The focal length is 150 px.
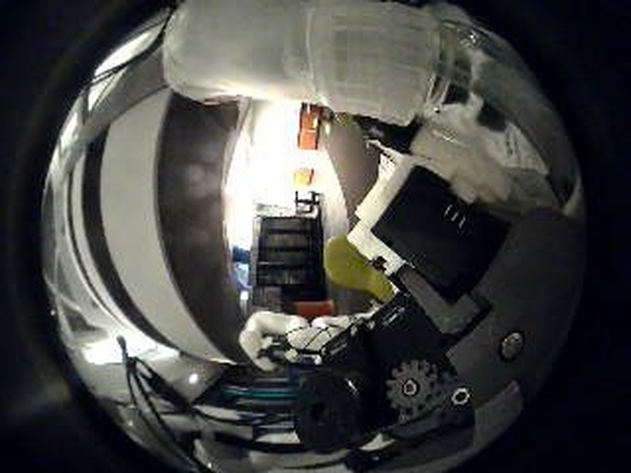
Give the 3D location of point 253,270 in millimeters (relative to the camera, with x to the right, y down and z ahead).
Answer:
(-1491, 939, 3468)

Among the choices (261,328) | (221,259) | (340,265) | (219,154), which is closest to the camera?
(261,328)

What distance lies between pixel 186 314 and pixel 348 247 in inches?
90.80

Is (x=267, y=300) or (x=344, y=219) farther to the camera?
(x=267, y=300)

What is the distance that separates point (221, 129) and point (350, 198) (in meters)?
2.632

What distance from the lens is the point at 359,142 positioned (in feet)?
8.314

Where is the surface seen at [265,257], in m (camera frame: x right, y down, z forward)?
(-1.298, 0.648, 3.844)

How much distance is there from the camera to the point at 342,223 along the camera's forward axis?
3.013 meters

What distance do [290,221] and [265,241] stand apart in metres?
0.929

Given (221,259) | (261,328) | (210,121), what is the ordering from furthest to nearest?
(221,259) → (210,121) → (261,328)

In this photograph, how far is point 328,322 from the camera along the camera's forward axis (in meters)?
0.585

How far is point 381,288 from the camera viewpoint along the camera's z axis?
100.2 centimetres

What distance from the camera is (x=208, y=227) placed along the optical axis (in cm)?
216.3

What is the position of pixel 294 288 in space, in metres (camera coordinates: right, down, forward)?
(-0.487, 1.407, 3.620)

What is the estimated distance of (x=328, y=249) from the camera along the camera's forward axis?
3.732 feet

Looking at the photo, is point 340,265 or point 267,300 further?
point 267,300

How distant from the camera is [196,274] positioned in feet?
5.993

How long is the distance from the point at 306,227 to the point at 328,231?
0.820 metres

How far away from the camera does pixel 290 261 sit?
397.1 cm

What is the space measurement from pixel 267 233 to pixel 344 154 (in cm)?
284.1

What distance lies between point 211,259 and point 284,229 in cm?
218.2

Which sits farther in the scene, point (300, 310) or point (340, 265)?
point (300, 310)

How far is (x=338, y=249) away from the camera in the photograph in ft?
3.711
